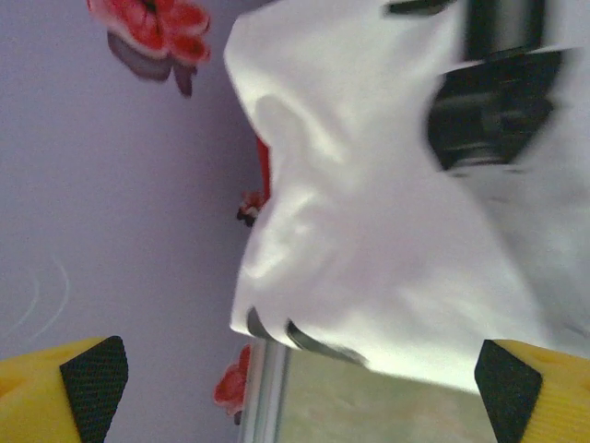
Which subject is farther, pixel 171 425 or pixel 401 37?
pixel 171 425

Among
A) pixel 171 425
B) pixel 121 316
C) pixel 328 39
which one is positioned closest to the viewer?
pixel 328 39

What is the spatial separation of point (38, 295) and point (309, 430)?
0.22 m

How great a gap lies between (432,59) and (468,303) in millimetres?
121

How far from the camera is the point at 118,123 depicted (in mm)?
224

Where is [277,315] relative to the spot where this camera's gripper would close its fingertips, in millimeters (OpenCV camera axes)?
(-11, 24, 114)

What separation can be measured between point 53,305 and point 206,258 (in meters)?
0.12

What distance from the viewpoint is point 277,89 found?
21.5 cm

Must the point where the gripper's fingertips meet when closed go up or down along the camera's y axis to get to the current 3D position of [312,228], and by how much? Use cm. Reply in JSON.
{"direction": "up", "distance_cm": 2.6}

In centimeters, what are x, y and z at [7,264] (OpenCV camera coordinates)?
(-14.5, 2.2, 18.0)

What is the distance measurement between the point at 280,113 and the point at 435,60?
9.0cm

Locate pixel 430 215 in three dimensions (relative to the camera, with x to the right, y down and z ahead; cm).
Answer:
(6.4, -0.3, 17.1)

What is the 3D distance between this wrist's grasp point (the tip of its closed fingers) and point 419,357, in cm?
9.9

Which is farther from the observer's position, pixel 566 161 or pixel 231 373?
pixel 231 373

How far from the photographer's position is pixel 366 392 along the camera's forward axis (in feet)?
0.91

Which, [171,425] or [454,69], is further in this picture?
[171,425]

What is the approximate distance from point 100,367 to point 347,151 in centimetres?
15.7

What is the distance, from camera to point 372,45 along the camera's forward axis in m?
0.19

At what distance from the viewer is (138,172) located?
24.1 cm

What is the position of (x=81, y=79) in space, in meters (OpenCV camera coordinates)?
(-0.121, -0.080, 0.203)

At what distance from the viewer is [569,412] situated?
0.06 metres

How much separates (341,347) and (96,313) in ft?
0.50

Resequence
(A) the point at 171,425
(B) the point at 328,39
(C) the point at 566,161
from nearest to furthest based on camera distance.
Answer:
(C) the point at 566,161 → (B) the point at 328,39 → (A) the point at 171,425

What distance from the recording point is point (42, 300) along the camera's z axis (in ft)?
0.64

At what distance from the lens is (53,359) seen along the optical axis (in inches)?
3.01

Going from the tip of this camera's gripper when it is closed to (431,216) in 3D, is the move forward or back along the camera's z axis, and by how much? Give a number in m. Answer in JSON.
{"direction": "forward", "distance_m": 0.075}

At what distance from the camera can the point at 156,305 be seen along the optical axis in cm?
26.4
